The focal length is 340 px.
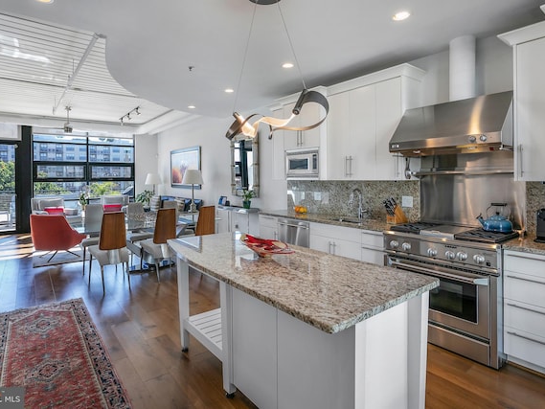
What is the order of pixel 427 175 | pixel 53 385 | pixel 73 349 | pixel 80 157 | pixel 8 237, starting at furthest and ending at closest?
pixel 80 157
pixel 8 237
pixel 427 175
pixel 73 349
pixel 53 385

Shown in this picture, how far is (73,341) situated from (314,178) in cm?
303

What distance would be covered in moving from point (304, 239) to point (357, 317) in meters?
2.88

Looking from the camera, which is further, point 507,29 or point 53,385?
point 507,29

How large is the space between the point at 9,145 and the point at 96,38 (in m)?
6.82

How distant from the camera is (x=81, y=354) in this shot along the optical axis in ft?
8.74

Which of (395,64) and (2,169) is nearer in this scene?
(395,64)

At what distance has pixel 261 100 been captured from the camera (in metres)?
5.10

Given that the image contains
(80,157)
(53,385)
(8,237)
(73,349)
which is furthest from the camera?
(80,157)

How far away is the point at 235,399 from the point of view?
84.8 inches

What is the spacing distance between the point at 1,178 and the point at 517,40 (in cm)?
1048

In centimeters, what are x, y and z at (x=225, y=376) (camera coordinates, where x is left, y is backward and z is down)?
(31, -219, 112)

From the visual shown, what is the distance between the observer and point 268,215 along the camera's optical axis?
4.75 meters

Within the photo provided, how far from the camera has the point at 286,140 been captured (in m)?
4.65

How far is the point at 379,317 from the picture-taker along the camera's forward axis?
1.53 m

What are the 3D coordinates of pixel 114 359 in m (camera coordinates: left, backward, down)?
(1.24, -2.61, 1.21)

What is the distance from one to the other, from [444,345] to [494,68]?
2458 millimetres

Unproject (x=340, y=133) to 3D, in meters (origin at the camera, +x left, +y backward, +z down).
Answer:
(-0.80, -3.99, -0.83)

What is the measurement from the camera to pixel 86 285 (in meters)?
4.39

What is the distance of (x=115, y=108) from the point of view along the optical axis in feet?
24.8

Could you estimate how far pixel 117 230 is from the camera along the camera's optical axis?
4254 millimetres

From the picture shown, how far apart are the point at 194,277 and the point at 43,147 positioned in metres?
7.04

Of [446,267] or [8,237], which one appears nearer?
[446,267]
